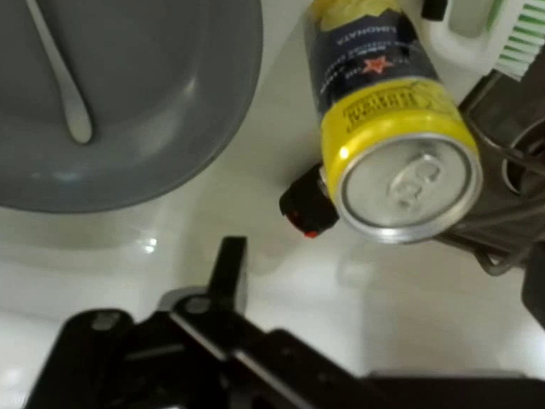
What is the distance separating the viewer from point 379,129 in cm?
18.1

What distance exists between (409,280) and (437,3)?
25.5 cm

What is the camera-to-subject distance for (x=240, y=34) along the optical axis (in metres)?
0.22

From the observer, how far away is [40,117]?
28.6cm

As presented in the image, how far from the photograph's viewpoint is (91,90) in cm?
27.9

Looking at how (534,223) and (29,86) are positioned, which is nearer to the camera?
(29,86)

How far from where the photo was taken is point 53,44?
26.0cm

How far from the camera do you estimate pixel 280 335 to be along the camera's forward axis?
0.10 m

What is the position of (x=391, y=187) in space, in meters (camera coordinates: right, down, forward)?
(0.045, -0.006, 0.194)

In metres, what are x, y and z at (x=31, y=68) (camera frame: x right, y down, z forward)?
(-0.123, -0.070, 0.269)

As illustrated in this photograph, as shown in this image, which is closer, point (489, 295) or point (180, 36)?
point (180, 36)

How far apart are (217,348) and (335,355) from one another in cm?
36.0

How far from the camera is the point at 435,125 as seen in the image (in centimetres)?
17.8

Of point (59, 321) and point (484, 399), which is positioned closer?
point (484, 399)

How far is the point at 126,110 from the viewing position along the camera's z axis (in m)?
0.28

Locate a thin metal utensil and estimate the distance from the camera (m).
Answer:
[75, 113], 0.286 m

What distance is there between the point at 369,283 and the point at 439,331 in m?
0.10

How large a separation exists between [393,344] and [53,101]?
34.6 centimetres
